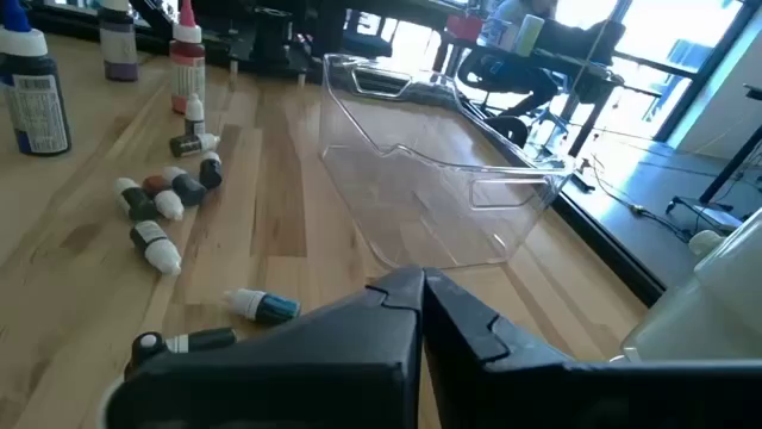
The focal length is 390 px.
Is the blue-tipped bottle at (30,79) right of the gripper or left of it?
=> Left.
Tell me how far the end effector's fingertips are from the red-capped bottle at (186,48).
=> About 16.9 inches.
how far forward along the gripper's pointing direction is the blue-tipped bottle at (30,79) relative to the finger tips
=> About 8.2 inches.
